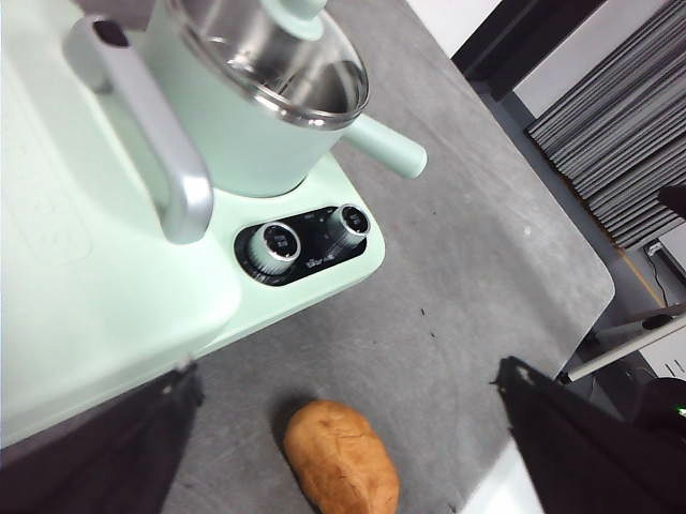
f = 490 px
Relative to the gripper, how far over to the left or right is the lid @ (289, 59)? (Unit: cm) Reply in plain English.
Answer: The lateral move that lines the hand up with the lid @ (289, 59) is 4.3 centimetres to the left.
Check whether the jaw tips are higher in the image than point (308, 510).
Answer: Yes.
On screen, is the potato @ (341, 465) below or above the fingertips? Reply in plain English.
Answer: The potato @ (341, 465) appears below the fingertips in the photo.
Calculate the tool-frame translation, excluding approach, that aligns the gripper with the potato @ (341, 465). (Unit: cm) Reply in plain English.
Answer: To line the gripper up with the potato @ (341, 465) in its own frame, it should move 0.7 centimetres to the left and 16.6 centimetres down.
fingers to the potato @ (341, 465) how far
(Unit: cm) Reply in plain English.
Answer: Right now, the potato @ (341, 465) is 22.0 centimetres from the gripper tips.
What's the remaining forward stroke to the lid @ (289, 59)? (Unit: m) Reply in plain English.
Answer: Looking down the gripper's axis, the fingertips are behind the lid @ (289, 59) by 0.256 metres.
